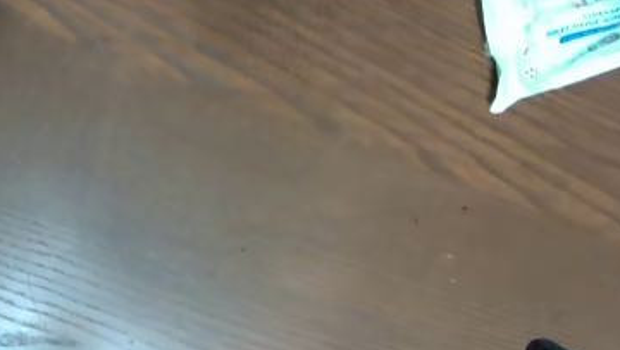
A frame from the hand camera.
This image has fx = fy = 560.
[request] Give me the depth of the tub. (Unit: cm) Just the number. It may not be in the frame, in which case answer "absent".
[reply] absent
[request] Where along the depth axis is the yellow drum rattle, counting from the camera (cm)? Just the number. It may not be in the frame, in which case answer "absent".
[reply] absent
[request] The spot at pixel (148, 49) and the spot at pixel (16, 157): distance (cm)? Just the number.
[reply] 10.7
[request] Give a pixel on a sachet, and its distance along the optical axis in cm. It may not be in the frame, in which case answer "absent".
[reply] (564, 33), 41.9 cm
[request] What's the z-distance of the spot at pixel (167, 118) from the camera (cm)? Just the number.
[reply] 35.4
